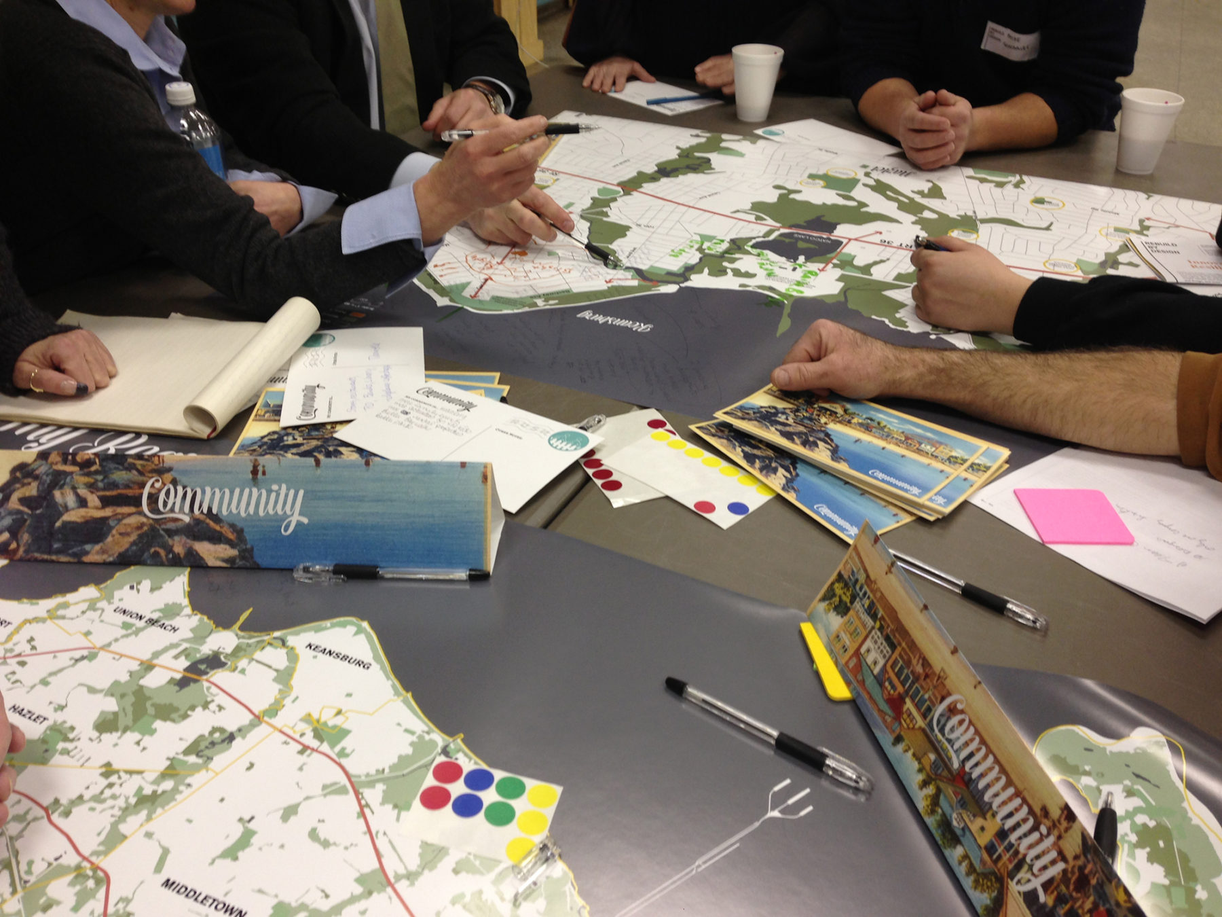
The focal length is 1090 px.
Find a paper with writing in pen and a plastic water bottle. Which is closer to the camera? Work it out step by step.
Paper with writing in pen: pixel (473, 438), depth ≈ 86.6 cm
Plastic water bottle: pixel (195, 125), depth ≈ 115.3 cm
Comparison: 86.6 < 115.3
Closer: paper with writing in pen
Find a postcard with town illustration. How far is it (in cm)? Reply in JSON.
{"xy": [873, 447], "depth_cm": 87.2}
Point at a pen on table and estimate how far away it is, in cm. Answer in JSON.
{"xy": [779, 739], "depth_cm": 65.6}
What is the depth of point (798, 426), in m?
0.893
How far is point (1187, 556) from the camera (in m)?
0.789
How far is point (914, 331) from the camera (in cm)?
104.5
